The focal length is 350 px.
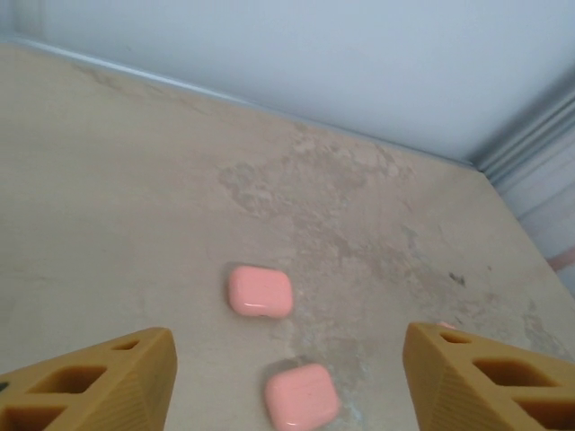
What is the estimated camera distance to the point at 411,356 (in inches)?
3.47

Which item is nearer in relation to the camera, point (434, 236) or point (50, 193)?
point (50, 193)

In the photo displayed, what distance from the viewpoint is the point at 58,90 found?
14.24 inches

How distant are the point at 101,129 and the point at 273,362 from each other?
0.284 metres

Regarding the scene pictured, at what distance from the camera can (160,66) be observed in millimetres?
532

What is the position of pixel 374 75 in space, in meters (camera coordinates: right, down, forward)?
(0.163, -0.248, 0.631)

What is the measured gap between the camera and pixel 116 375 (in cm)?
6.6

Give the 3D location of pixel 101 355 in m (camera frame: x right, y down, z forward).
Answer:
(-0.039, 0.030, 0.074)

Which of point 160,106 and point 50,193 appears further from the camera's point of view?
point 160,106

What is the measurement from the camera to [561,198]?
723 mm

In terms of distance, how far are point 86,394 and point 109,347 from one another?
0.054 ft

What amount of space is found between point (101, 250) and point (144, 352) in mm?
238

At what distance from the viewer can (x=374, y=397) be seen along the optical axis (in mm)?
319

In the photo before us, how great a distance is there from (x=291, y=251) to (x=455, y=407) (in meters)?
0.313

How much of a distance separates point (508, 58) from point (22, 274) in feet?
2.684

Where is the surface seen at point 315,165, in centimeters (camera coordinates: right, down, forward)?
(4.5, -6.8, 50.0)

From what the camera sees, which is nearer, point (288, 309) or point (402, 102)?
point (288, 309)

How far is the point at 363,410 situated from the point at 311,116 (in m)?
0.520

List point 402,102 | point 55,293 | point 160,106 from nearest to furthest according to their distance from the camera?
1. point 55,293
2. point 160,106
3. point 402,102

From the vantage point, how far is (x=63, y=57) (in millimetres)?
393

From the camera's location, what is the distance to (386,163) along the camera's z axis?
602mm

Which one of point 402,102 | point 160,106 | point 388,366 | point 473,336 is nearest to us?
point 473,336

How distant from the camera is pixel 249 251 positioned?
13.87 inches
